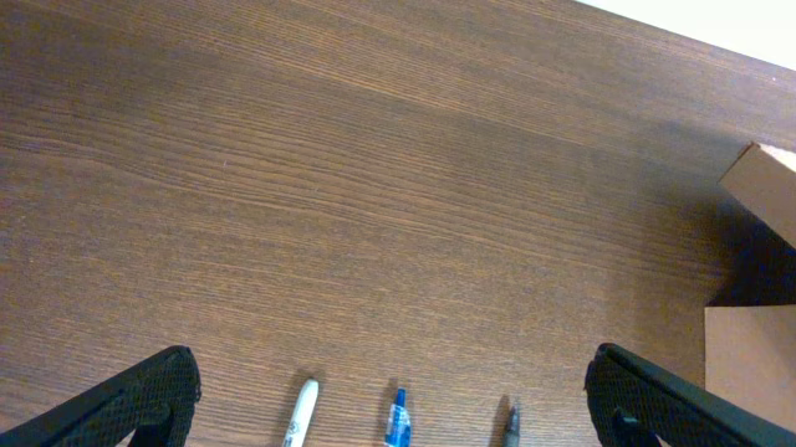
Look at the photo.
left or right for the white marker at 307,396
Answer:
The lateral correction needed for the white marker at 307,396 is to the left.
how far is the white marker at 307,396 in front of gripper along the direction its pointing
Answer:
Along the tool axis, the white marker at 307,396 sits beyond the tool tip by 10.5 cm.
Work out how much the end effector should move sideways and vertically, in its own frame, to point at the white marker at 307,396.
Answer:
To line the gripper up with the white marker at 307,396 in its own frame, it should move 5.6 cm to the left and 13.2 cm down.
